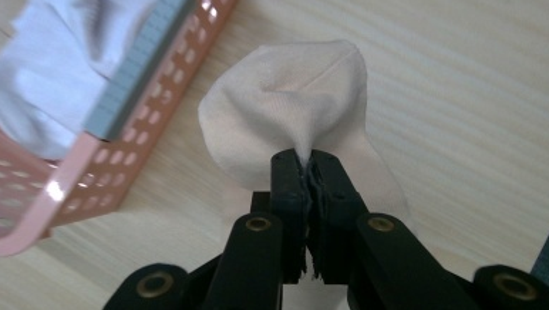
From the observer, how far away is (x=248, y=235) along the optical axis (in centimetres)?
6.8

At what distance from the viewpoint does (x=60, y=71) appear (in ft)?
0.661

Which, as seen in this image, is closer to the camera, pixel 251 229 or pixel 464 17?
pixel 251 229

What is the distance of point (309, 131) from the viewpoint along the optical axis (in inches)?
4.41

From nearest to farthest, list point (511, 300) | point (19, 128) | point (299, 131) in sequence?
point (511, 300), point (299, 131), point (19, 128)

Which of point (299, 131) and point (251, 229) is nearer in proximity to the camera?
point (251, 229)

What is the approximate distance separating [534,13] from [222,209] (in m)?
0.246

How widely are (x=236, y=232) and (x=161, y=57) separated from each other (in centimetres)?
10.3

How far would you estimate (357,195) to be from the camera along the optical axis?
0.259ft

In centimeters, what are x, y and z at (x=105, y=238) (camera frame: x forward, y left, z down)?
(21.3, 11.7, 5.8)

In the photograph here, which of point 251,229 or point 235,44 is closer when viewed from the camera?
point 251,229

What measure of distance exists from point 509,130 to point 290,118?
174 mm

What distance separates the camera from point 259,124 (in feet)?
0.389

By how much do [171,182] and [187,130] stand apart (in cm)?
3.8

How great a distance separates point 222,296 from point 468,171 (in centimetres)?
20.2

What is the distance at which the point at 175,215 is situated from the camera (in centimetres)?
21.1

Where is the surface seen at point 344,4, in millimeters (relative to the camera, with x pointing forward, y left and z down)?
(214, -49, -104)

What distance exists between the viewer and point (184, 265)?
0.208 metres

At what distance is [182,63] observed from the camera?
19.1 centimetres

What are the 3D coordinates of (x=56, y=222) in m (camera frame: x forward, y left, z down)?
(0.153, 0.109, 0.034)

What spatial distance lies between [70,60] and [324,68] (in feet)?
0.568

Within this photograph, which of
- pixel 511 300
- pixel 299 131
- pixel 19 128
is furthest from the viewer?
pixel 19 128

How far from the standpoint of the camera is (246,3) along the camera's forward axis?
0.219 metres
